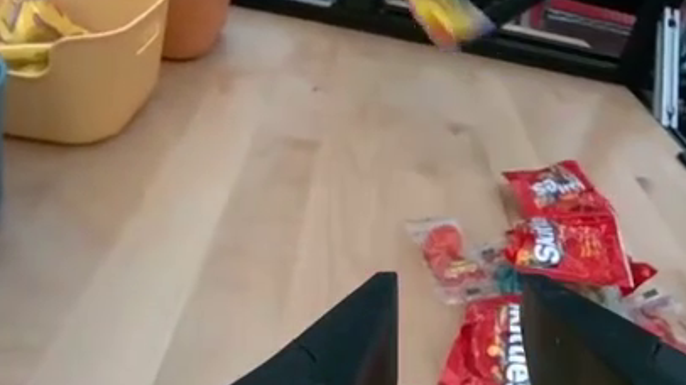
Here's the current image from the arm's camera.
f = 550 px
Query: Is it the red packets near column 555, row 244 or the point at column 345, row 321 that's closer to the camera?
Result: point at column 345, row 321
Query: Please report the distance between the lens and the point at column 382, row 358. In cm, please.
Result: 8.1
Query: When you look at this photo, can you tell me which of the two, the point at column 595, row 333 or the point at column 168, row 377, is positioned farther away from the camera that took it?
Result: point at column 168, row 377
